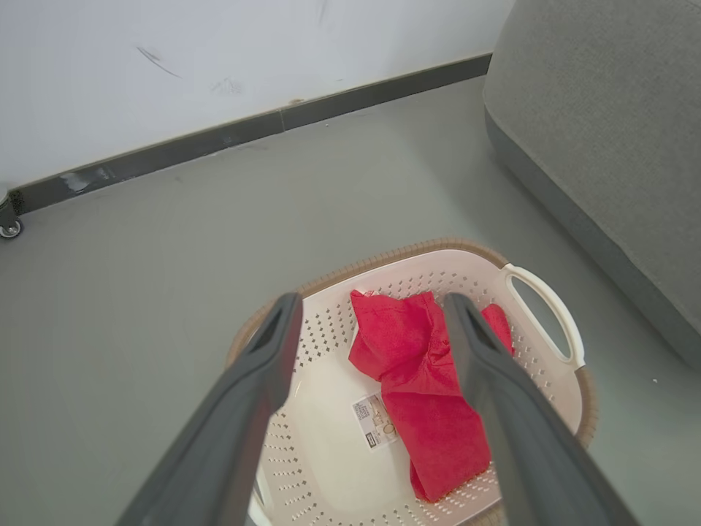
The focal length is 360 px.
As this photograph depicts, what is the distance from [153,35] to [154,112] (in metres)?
0.125

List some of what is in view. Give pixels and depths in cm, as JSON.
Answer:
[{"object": "clothing", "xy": [425, 409], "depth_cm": 38.9}]

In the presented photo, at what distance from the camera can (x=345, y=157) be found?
703 millimetres

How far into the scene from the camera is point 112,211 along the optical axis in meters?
0.648

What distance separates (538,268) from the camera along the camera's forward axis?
56.0 centimetres

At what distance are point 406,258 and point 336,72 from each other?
48.1 centimetres

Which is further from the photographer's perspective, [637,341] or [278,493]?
[637,341]

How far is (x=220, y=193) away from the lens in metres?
0.662

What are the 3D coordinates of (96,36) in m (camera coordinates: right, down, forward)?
(-0.354, -0.316, 0.514)

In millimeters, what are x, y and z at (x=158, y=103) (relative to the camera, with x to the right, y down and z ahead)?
(-319, -265, 616)

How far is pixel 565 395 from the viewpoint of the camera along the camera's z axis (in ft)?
1.027

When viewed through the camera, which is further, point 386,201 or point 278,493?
point 386,201

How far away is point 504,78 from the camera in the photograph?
51.5 cm

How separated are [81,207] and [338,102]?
0.514m

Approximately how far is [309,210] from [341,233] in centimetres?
7.7

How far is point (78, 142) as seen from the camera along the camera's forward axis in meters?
0.612

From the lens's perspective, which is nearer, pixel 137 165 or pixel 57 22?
pixel 57 22

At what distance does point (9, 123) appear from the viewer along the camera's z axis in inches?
21.61
